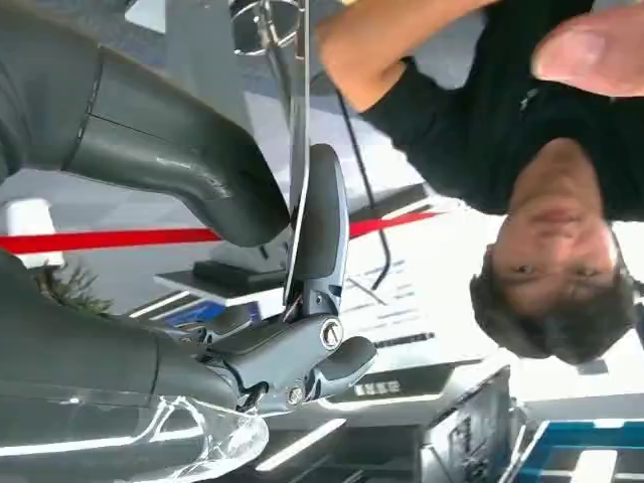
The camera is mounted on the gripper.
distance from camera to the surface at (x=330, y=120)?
2.821 m
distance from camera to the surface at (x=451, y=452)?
2.643 m
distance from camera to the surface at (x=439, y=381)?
5.279 m
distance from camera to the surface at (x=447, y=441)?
2.621 m
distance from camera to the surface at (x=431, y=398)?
5.296 m
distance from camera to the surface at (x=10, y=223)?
2.498 m
